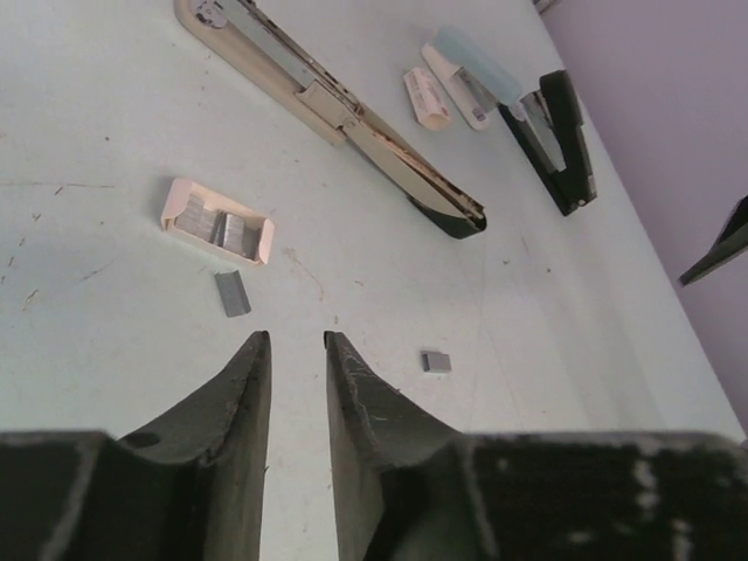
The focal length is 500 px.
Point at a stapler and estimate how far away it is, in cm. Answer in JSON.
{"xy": [233, 28], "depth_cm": 35.2}
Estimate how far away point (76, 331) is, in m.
0.23
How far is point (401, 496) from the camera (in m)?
0.05
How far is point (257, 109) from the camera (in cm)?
35.7
